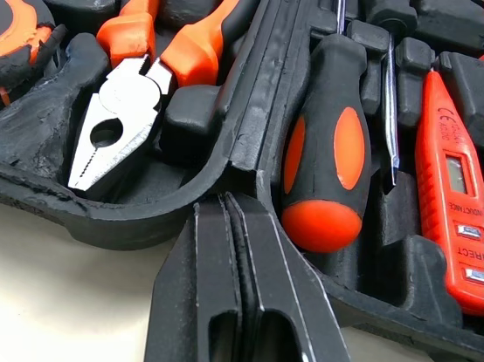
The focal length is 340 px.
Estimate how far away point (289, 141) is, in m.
0.111
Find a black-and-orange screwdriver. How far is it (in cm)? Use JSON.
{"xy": [328, 165], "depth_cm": 9.8}
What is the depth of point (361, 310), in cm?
8.0
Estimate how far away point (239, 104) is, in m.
0.108
